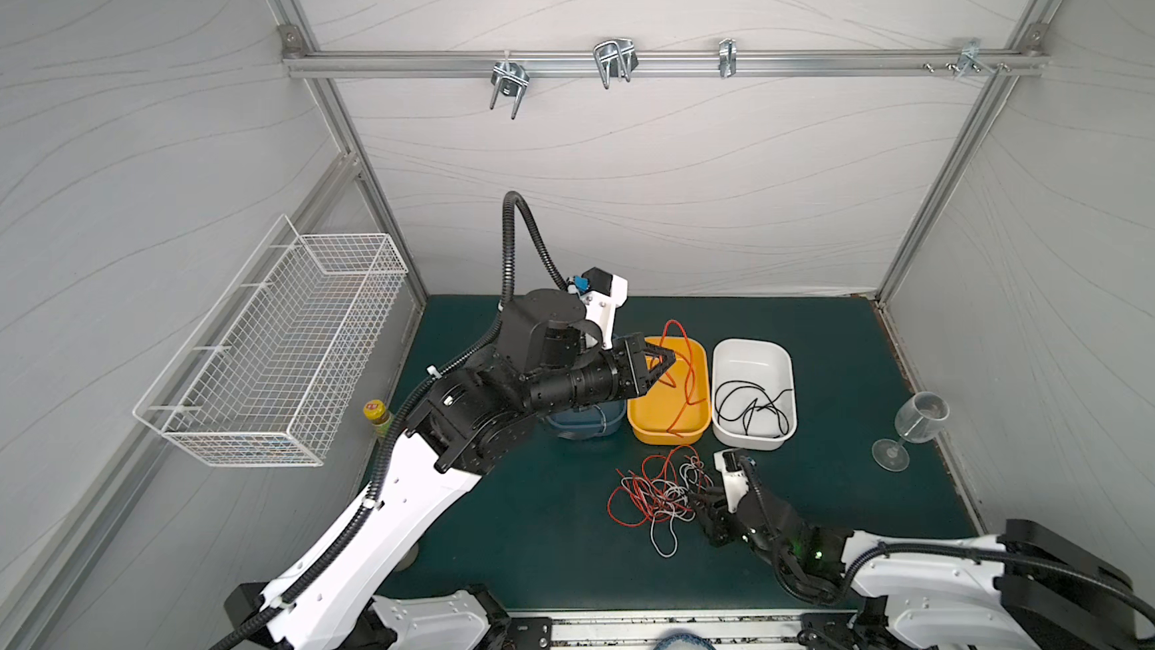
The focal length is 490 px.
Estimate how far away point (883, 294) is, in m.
1.255
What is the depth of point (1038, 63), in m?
0.804
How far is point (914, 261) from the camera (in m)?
1.151
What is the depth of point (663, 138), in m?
0.931
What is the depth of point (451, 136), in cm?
93.3
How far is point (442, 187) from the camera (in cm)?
101.9
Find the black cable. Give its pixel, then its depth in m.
(776, 410), 1.023 m
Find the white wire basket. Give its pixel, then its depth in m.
(262, 378), 0.685 m
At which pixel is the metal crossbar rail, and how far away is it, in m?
(493, 64), 0.787 m
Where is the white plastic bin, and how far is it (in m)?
(754, 391), 1.067 m
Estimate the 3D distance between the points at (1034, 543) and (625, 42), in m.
0.850
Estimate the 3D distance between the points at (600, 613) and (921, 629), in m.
0.458
